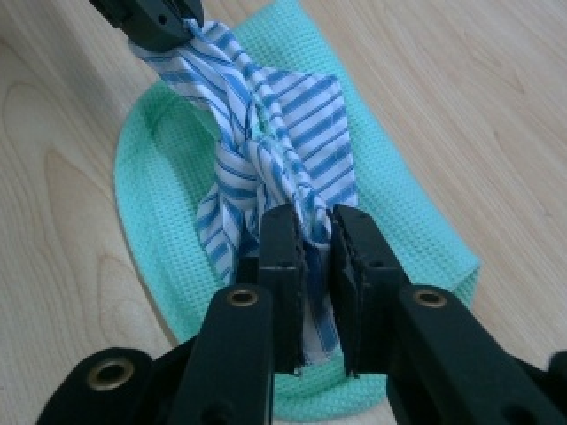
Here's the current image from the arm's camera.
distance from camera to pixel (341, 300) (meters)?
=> 0.083
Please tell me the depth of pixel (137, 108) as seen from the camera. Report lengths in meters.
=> 0.186
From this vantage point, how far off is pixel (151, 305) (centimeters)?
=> 14.8
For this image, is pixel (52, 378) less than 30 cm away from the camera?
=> yes
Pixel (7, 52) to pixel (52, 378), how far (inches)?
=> 6.2
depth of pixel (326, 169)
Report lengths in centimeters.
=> 14.5
